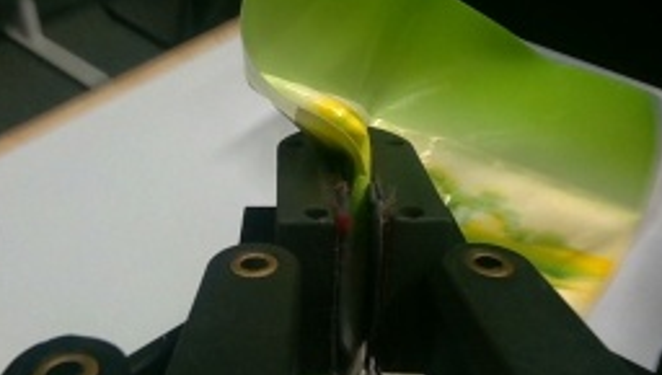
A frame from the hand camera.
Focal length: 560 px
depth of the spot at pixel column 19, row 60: 169.7 cm
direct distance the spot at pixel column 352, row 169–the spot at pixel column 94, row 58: 184.7 cm
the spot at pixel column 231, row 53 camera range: 55.0 cm
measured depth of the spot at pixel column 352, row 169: 9.8 cm
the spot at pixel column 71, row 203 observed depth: 37.9 cm
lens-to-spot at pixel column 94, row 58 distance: 172.9 cm
